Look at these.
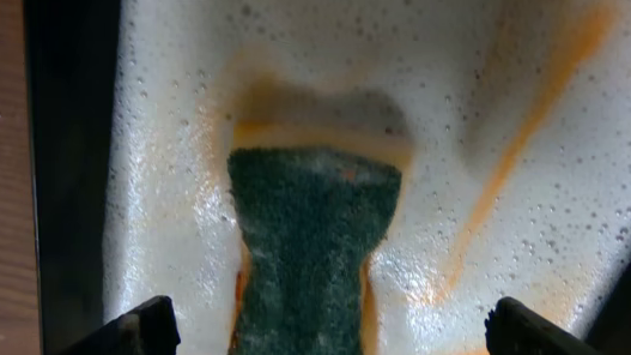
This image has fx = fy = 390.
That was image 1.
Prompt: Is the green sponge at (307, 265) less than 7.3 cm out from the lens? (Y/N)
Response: N.

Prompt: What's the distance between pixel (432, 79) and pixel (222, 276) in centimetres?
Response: 10.4 cm.

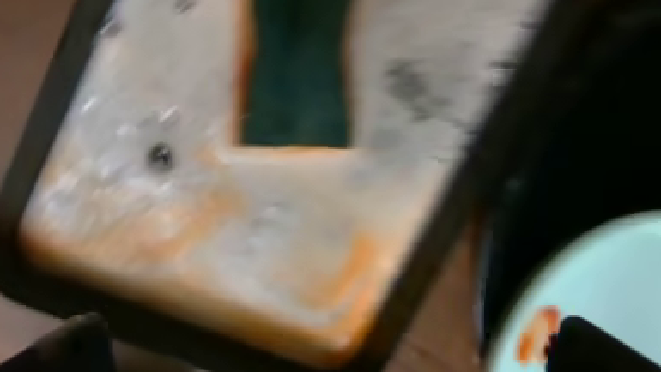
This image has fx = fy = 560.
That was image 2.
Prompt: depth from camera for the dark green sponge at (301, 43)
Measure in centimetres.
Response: 24.3 cm.

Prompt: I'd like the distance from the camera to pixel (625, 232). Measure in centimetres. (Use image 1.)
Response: 12.5 cm.

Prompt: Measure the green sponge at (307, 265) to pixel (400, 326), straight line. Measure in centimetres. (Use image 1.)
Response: 5.5 cm.

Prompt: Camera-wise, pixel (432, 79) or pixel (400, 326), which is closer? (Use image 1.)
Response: Pixel (432, 79).

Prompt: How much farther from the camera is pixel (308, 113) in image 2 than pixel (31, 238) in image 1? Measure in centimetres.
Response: 8.8 cm.

